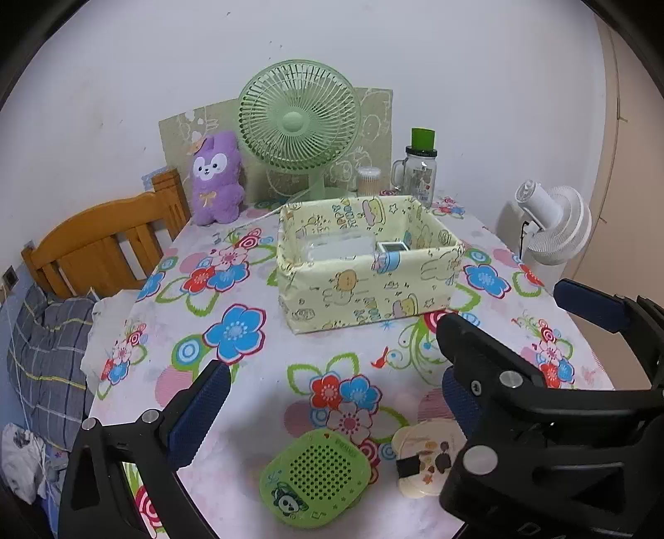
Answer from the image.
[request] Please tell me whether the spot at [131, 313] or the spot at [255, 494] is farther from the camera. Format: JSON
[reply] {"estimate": "spot at [131, 313]"}
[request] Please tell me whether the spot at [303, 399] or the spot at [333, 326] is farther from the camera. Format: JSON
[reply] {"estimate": "spot at [333, 326]"}
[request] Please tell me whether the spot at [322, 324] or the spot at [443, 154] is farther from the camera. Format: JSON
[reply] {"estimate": "spot at [443, 154]"}
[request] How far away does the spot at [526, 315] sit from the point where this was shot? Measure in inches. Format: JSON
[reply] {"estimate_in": 11.4}
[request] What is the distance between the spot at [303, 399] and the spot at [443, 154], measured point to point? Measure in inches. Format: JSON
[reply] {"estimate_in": 27.7}
